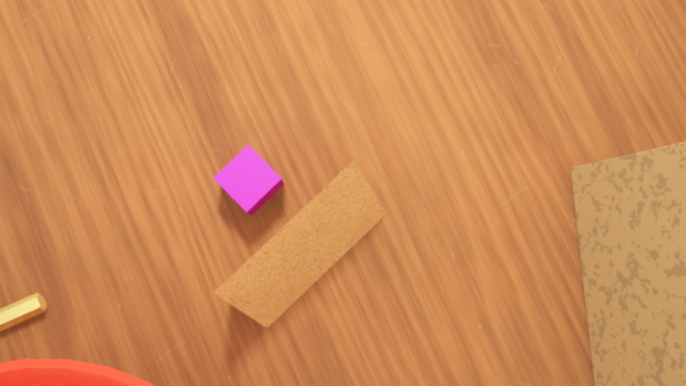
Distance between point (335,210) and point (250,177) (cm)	3.9
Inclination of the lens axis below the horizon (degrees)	84
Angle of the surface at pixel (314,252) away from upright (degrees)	28
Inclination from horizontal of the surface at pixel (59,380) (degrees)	62
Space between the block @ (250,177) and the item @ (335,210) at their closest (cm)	1.7
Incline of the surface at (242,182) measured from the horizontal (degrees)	0
